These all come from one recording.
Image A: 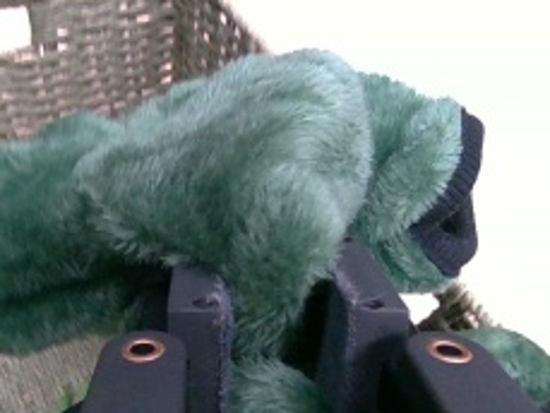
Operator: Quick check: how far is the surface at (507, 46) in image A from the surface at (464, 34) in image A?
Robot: 40 mm
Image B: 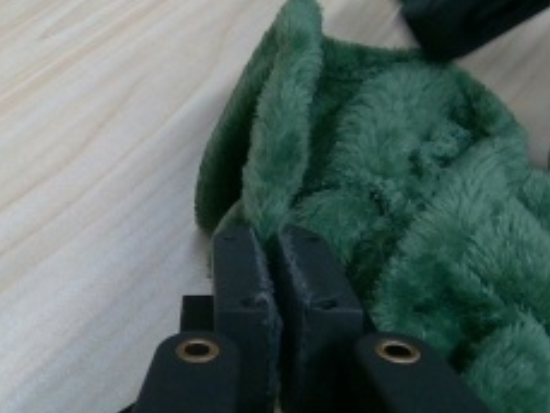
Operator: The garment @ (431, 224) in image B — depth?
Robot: 110 mm
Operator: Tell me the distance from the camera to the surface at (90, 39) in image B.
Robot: 222 mm
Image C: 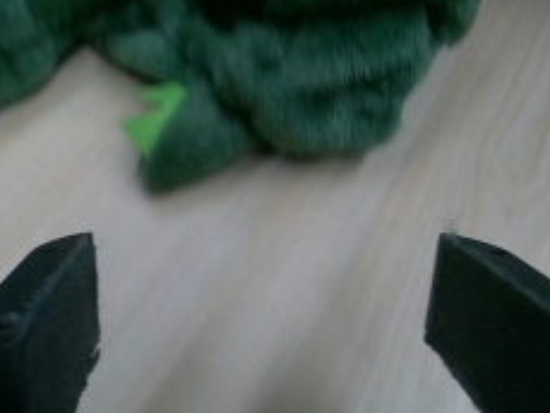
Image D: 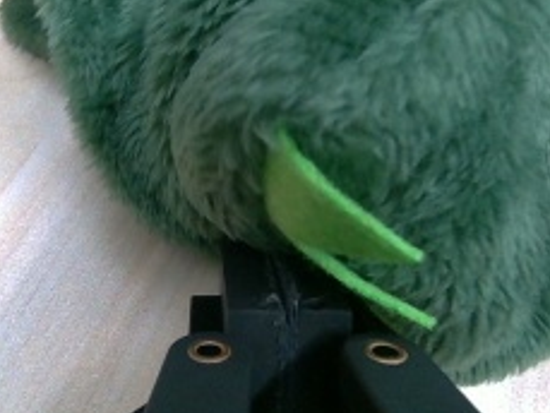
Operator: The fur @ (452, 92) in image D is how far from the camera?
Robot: 84 mm
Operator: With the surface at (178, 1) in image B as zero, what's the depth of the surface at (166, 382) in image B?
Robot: -180 mm
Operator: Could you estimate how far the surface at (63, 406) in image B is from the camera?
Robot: 142 mm
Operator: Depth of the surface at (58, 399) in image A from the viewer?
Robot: 253 mm
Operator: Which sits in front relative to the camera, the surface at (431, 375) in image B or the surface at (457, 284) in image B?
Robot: the surface at (431, 375) in image B
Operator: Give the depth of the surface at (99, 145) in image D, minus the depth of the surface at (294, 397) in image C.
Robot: -43 mm
